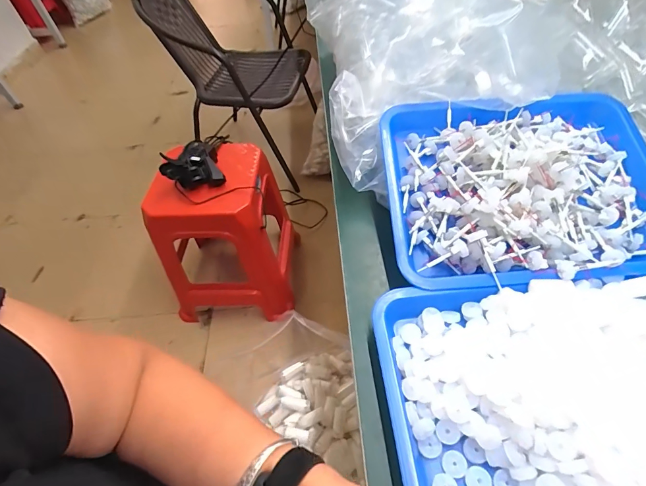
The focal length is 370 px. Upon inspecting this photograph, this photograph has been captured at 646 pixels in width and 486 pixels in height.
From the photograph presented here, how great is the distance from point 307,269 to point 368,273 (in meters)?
0.903

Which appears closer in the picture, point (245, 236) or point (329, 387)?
point (329, 387)

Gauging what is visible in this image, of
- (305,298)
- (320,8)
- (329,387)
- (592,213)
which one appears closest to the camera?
(592,213)

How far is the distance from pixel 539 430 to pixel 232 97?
57.47 inches

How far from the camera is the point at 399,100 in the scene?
0.520 m

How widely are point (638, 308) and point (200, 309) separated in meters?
1.152

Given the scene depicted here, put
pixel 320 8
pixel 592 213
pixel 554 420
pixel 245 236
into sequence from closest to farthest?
pixel 554 420, pixel 592 213, pixel 320 8, pixel 245 236

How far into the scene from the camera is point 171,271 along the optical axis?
1110 millimetres

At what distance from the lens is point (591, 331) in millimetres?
362

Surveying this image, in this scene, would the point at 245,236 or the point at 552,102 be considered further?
the point at 245,236

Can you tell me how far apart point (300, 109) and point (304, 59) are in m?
0.558

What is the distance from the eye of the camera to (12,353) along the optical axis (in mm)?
204

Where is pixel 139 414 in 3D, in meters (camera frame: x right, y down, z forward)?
(-0.133, 0.124, 0.267)

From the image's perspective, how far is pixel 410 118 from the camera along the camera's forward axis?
511 mm

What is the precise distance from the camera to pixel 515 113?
493 millimetres

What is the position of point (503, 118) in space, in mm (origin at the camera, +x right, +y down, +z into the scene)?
(246, -169, 499)

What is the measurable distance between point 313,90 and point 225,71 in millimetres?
876

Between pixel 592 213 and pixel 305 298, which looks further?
pixel 305 298

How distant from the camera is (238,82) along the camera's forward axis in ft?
4.262

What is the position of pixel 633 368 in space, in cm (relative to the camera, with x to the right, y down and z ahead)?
(28.6, 11.5, 33.9)

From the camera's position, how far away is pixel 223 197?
0.970 metres

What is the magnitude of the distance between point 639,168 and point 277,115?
209.2 centimetres

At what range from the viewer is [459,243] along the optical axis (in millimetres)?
411
